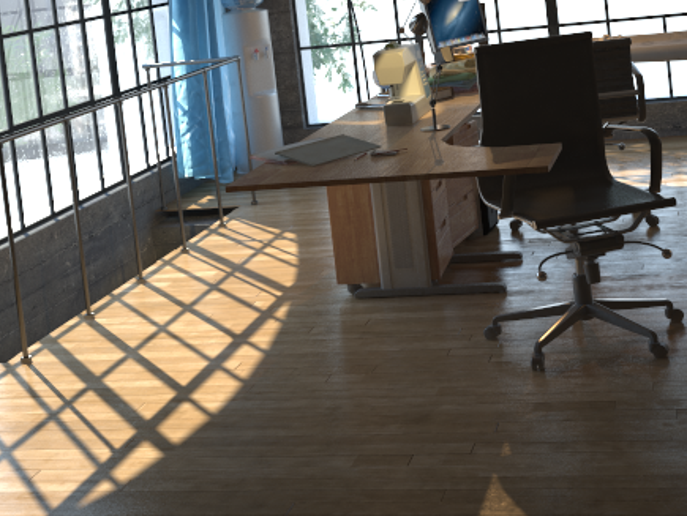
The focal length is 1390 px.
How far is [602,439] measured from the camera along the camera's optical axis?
3931 millimetres

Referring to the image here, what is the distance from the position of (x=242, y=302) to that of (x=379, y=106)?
984 mm

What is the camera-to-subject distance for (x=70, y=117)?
5661 mm

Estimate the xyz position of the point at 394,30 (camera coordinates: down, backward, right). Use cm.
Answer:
(-391, -2390, 88)

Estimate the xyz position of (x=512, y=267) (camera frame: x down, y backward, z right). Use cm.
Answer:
(4, -586, 70)

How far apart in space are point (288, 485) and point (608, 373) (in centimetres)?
115

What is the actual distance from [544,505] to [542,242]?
277cm

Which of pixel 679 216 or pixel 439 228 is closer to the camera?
pixel 439 228

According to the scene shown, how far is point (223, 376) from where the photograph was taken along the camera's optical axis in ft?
16.0

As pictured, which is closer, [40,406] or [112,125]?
[40,406]

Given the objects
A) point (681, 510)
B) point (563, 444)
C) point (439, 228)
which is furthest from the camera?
point (439, 228)

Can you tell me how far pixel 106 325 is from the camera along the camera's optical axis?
569 centimetres

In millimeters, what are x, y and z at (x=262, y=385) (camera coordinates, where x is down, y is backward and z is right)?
(411, -4721, -264)

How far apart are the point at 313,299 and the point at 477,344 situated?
3.38 feet

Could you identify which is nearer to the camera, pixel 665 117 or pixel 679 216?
pixel 679 216

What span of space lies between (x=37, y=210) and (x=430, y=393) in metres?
22.2

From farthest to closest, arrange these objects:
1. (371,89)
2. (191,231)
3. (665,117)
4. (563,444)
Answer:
(371,89) → (665,117) → (191,231) → (563,444)

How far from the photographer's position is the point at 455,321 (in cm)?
519

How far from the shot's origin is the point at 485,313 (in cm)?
525

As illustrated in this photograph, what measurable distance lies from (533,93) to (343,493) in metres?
1.69

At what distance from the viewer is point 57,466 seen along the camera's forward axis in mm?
4214

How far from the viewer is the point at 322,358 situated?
4.93 meters

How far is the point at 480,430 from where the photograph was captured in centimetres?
411
